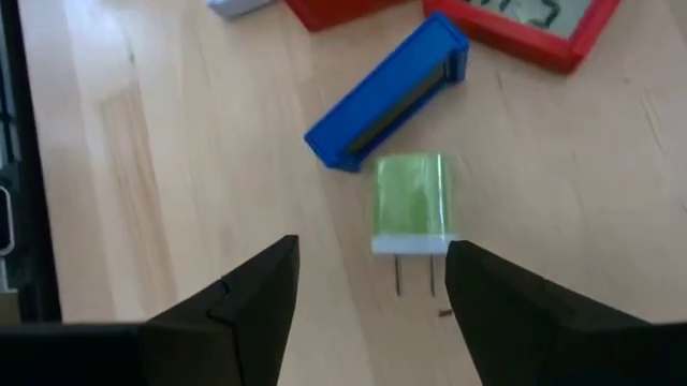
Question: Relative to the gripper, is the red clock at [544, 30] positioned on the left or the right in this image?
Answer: right

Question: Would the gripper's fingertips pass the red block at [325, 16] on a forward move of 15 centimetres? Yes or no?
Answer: Yes

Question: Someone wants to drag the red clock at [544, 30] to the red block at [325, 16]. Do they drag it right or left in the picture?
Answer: left

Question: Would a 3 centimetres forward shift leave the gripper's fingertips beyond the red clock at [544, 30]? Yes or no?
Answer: No

